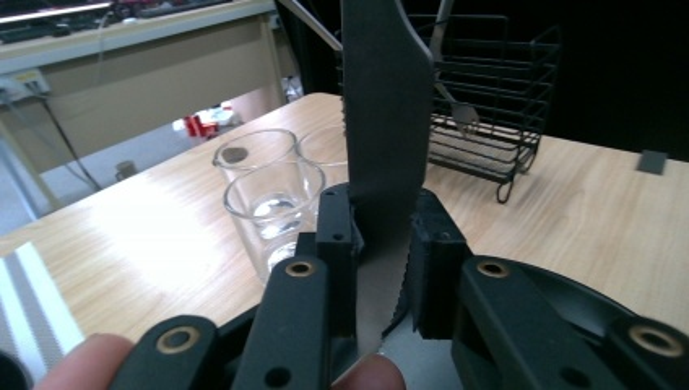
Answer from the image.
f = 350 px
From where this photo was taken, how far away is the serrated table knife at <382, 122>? In this image, the depth of the serrated table knife at <382, 122> is roughly 0.081 metres.
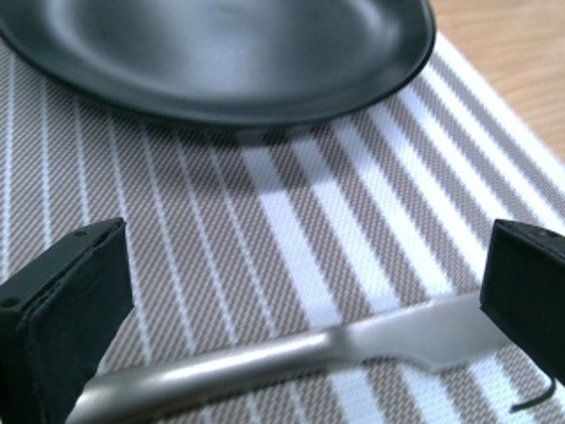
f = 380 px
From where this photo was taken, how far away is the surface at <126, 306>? In this image, the depth of the surface at <126, 306> is roughly 0.084 metres.
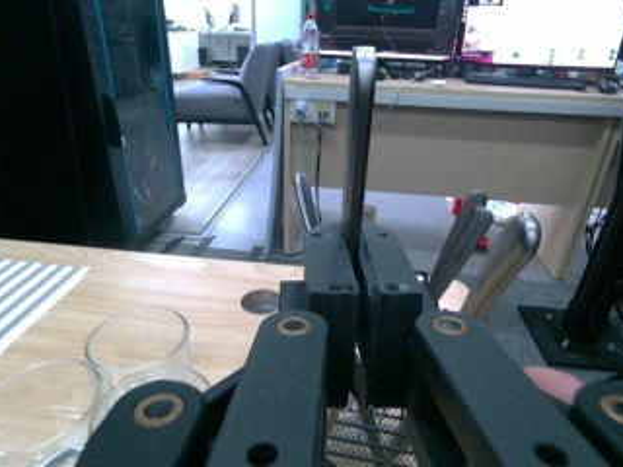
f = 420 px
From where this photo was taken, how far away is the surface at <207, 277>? In this image, the depth of the surface at <207, 277> is roughly 0.541 metres.
